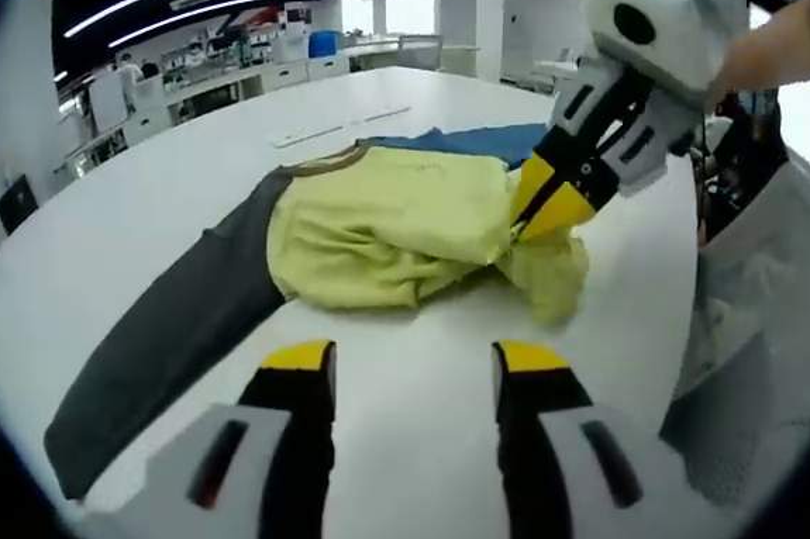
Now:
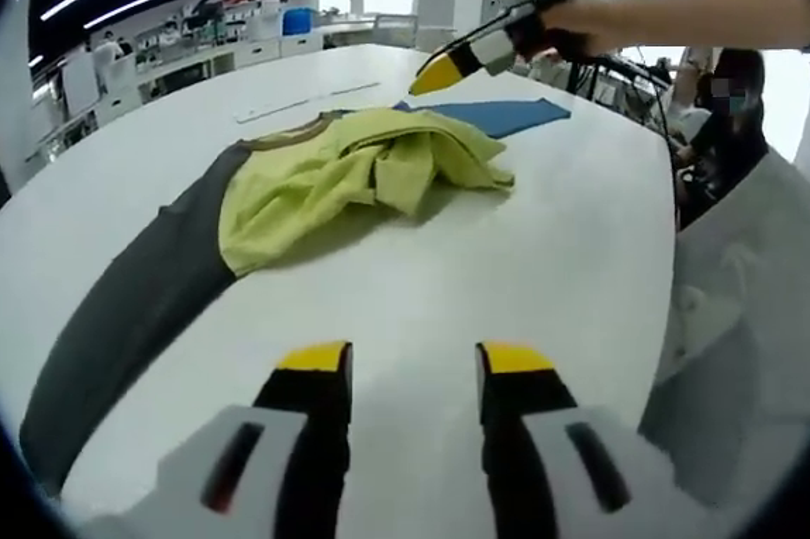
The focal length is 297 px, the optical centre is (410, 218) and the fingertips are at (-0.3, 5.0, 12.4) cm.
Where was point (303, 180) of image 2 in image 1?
[344, 210]
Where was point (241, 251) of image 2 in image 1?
[289, 277]
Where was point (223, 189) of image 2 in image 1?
[268, 215]
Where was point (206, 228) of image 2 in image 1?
[252, 253]
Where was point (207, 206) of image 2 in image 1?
[253, 231]
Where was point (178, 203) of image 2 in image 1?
[222, 226]
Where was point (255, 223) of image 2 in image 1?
[300, 250]
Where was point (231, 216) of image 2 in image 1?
[278, 242]
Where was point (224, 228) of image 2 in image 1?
[272, 254]
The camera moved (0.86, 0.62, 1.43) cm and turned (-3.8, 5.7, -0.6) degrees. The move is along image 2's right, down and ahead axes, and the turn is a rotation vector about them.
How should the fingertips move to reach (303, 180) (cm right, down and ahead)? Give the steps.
Same point in image 1: (344, 210)
Lens distortion: too large to triangulate
Depth by eye ≈ 22.3 cm
Right of the camera ≈ -8.4 cm
Down from the camera ≈ -3.0 cm
From the fingertips = (right, down, depth) − fingertips = (-8.4, -3.0, 22.3) − (-0.3, 5.0, 12.4) = (-8.1, -8.0, 9.9) cm
Between the fingers? no
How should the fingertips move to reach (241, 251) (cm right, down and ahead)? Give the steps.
Same point in image 1: (289, 277)
Lens distortion: too large to triangulate
Depth by eye ≈ 18.7 cm
Right of the camera ≈ -12.1 cm
Down from the camera ≈ 2.4 cm
From the fingertips = (right, down, depth) − fingertips = (-12.1, 2.4, 18.7) − (-0.3, 5.0, 12.4) = (-11.8, -2.6, 6.3) cm
Between the fingers? no
